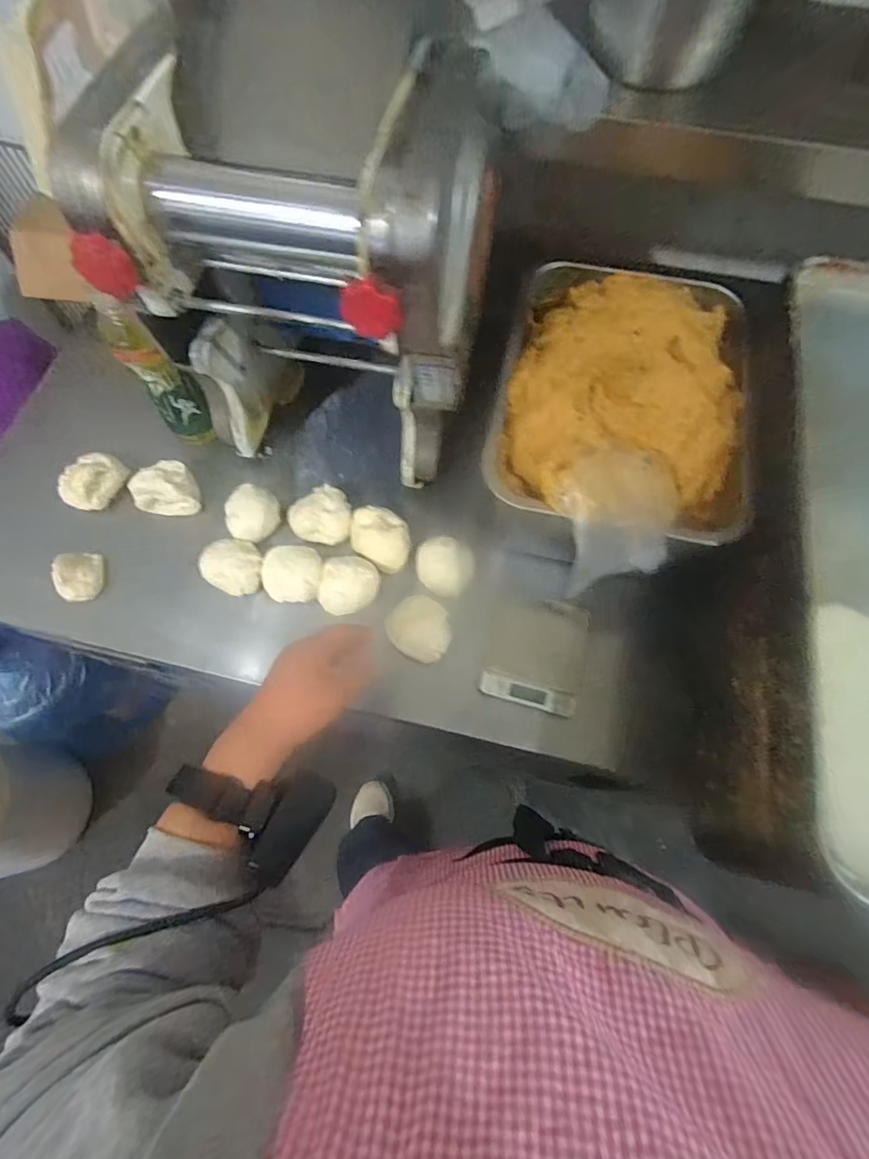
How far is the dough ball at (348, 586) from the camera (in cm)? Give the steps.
Edges: (318, 586), (380, 586)
Actual size ~ 7.1 cm
Size in pixels = 380 - 318 = 62 px
Focal length ~ 510 px
Distance from the camera = focal length * actual size / size in pixels = 510 * 7.1 / 62 = 58.4 cm
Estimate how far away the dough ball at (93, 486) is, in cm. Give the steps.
Edges: (57, 481), (128, 481)
Actual size ~ 8.9 cm
Size in pixels = 128 - 57 = 71 px
Distance from the camera = focal length * actual size / size in pixels = 510 * 8.9 / 71 = 63.9 cm
